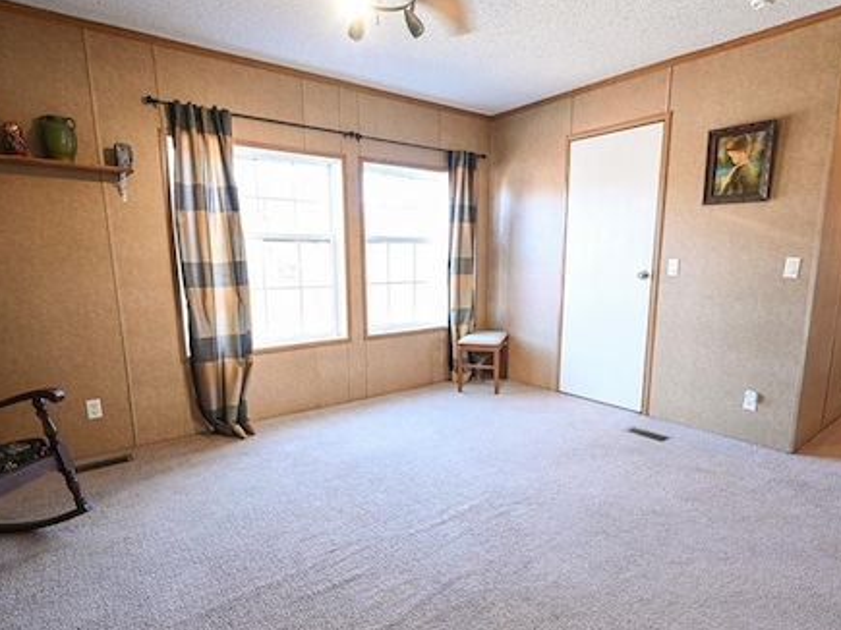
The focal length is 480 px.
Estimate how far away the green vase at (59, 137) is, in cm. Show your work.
Opposite edges: (57, 114), (57, 160)
Actual size ≈ 24.7 cm
Size in pixels = 160 - 114 = 46 px
Distance from the camera = focal length × actual size / size in pixels = 480 × 24.7 / 46 = 257.7 cm
